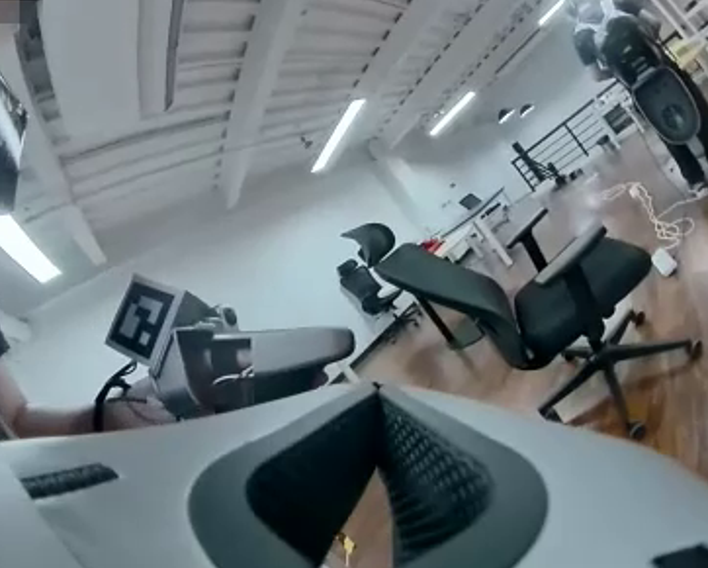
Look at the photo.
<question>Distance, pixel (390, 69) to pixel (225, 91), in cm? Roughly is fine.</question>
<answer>189</answer>
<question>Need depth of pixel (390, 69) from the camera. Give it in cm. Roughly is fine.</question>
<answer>282</answer>
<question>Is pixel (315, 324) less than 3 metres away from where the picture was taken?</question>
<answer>no</answer>
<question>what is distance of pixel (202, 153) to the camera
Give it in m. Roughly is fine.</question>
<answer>2.77</answer>
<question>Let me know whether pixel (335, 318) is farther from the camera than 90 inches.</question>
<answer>yes</answer>
